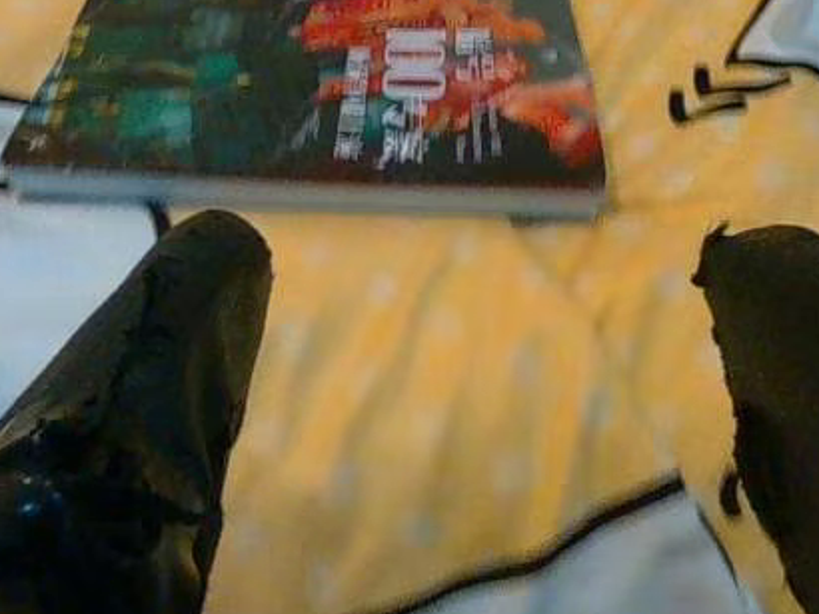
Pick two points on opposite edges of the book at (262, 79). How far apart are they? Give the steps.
Real span ≈ 19.5 cm
Endpoints: (53, 69), (591, 95)
Span in the image = sqrt((591 - 53)^2 + (95 - 69)^2) = 539 px
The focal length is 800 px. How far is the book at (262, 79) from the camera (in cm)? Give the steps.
Depth = focal length * real span / span in the image = 800 * 19.5 / 539 = 28.9 cm
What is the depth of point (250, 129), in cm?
27.3
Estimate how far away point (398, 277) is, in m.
0.241
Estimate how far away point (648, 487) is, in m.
0.214
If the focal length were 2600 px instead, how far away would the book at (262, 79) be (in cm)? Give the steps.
Depth = focal length * real span / span in the image = 2600 * 19.5 / 539 = 94.1 cm
